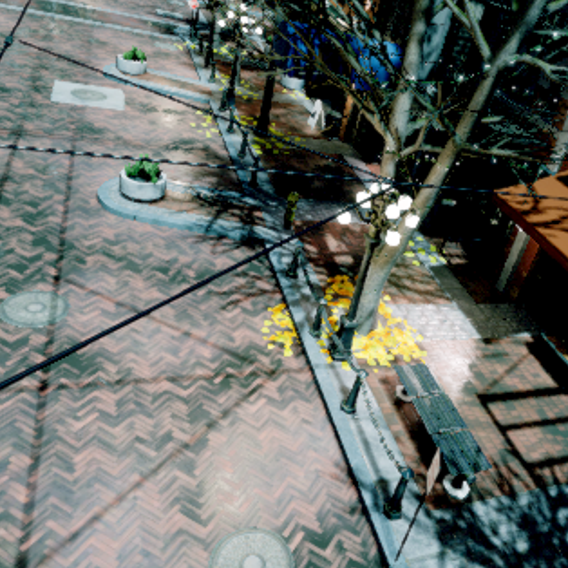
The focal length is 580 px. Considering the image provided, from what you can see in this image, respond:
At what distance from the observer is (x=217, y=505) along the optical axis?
27.4ft

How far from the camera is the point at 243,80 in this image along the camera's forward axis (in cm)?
2521

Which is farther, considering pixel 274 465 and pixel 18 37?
pixel 18 37

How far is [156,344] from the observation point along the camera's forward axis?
1083cm

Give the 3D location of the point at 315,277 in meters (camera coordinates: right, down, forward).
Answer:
(0.81, -0.16, 13.20)

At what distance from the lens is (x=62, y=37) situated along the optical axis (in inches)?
1003

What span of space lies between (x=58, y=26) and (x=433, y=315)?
22.4 meters

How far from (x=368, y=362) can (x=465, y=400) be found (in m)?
1.97

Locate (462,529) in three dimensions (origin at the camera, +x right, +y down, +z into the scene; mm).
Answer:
(2621, 3544, 8268)

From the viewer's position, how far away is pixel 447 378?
11.0 m

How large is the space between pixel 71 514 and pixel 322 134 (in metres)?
16.4

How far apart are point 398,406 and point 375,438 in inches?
38.2

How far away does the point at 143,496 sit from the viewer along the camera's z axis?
8.35m

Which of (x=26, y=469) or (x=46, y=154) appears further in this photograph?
(x=46, y=154)

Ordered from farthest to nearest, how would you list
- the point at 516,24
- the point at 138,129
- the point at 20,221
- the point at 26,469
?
the point at 138,129 > the point at 20,221 > the point at 26,469 > the point at 516,24

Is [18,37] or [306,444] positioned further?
[18,37]

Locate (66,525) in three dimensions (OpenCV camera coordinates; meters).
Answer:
(-2.53, 2.91, 7.91)

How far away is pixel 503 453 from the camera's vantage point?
9.60 metres

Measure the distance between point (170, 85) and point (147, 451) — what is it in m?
17.0

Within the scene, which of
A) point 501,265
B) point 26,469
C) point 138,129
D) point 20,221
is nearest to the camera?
point 26,469

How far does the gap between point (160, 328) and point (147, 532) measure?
13.2ft

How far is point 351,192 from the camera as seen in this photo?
17.6 metres

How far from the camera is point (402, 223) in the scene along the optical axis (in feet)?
33.4
